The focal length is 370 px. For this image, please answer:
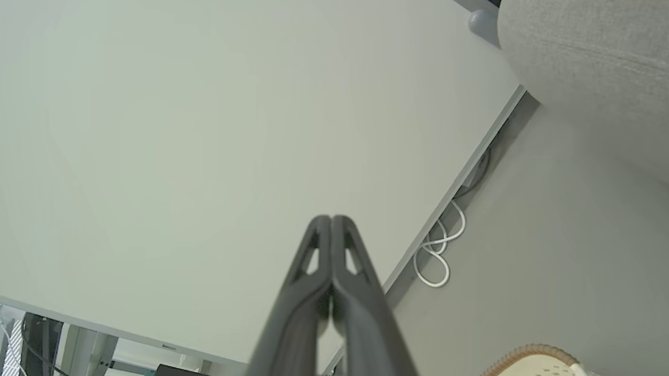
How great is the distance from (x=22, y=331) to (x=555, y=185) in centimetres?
139.9

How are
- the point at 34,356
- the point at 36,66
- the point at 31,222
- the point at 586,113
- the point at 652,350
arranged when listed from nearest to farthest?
the point at 586,113 → the point at 652,350 → the point at 36,66 → the point at 31,222 → the point at 34,356

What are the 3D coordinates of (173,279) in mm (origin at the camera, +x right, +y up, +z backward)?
(-370, -210, -833)

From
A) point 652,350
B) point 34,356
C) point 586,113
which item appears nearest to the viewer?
point 586,113

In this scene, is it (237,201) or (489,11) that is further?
(237,201)

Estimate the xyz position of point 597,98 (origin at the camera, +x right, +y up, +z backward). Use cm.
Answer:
(20.0, 6.8, -27.8)

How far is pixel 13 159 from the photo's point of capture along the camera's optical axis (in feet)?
2.236

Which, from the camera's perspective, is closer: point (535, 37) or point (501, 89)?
point (535, 37)

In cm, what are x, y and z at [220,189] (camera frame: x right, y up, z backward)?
(-23.5, -0.4, -75.5)

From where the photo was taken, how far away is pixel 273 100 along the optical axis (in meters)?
0.694

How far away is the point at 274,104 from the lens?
696 mm

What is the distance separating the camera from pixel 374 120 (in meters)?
0.730

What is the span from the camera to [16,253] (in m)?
0.764

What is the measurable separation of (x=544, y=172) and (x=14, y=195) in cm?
103.2

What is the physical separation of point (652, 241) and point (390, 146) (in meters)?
0.448

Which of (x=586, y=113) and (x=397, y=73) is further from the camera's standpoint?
(x=397, y=73)

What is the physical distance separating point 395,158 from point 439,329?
0.385 m

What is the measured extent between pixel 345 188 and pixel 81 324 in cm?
72.2

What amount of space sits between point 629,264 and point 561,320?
12.7 cm

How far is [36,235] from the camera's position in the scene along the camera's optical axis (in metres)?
0.752

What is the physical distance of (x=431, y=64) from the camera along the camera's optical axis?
697 millimetres

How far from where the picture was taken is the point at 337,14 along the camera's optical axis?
2.119 feet

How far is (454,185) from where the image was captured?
2.657 ft
